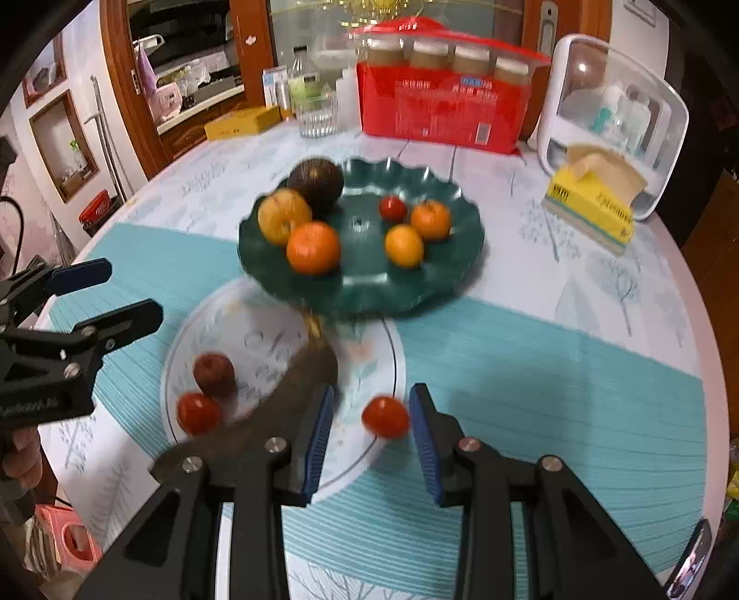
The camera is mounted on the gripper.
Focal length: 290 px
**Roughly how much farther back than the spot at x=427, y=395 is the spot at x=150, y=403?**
I'd say 2.7 inches.

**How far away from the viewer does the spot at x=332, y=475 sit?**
The depth is 6.1 inches.

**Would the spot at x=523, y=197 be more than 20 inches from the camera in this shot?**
no

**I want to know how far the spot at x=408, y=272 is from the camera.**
Maybe 9.4 inches.

